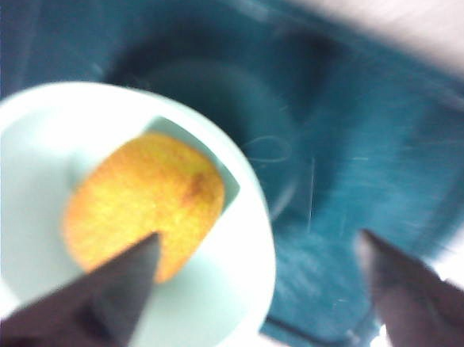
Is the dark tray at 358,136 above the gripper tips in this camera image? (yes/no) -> Yes.
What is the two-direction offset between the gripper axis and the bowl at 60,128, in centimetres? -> Move 7.9 centimetres left and 3.1 centimetres up.
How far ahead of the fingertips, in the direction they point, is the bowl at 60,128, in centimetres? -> That'd be 3.2 centimetres.
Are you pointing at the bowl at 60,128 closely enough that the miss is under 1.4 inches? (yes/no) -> no
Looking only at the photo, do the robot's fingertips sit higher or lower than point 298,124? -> In the photo, the robot's fingertips appear lower than point 298,124.
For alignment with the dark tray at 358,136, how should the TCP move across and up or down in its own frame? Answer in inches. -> Shift 1.7 inches right and 0.8 inches up.
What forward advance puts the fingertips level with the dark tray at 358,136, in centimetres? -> Looks like 5.2 centimetres.
